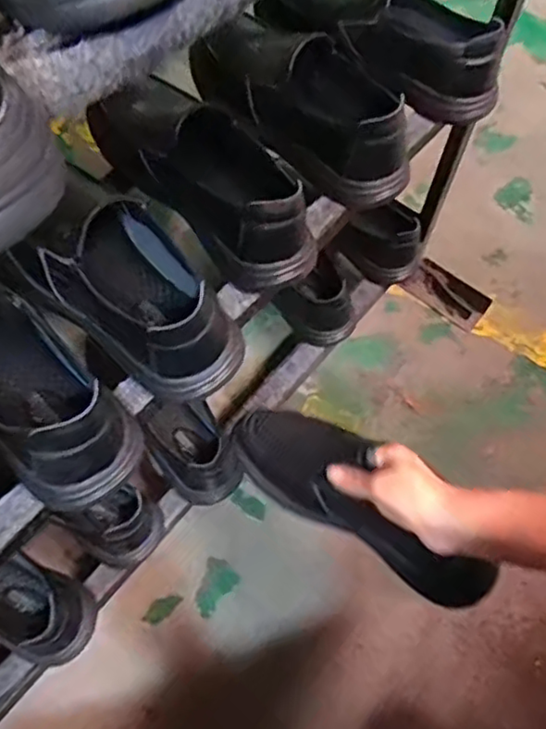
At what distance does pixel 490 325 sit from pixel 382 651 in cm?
50.5

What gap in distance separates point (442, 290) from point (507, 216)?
242 mm

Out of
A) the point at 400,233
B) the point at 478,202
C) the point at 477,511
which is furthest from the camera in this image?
the point at 478,202

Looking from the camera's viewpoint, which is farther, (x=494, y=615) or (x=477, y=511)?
(x=494, y=615)

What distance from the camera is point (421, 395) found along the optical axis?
3.130 feet

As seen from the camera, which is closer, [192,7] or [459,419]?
[192,7]

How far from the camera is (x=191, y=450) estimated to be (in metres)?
0.77

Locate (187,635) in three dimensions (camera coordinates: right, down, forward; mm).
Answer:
(-102, 321, 783)

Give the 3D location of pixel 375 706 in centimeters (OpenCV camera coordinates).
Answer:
(11.8, 39.3, 75.9)

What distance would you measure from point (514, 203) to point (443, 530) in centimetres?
85.3

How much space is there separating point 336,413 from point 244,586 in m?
0.27

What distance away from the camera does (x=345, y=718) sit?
753mm

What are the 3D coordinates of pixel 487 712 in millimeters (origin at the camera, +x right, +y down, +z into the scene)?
(245, 398, 753)

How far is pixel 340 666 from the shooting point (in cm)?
77.9

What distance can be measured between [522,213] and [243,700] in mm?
907

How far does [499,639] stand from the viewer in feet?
2.60

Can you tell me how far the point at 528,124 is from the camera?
1.24 meters

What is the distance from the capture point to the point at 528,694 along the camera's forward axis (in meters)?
0.76

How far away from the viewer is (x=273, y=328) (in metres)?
0.98

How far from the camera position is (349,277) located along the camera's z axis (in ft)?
3.04

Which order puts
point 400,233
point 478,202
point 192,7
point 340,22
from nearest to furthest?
point 192,7, point 340,22, point 400,233, point 478,202

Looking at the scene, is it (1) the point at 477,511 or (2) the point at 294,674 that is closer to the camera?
(1) the point at 477,511

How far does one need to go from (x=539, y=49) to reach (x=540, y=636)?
1.19 meters
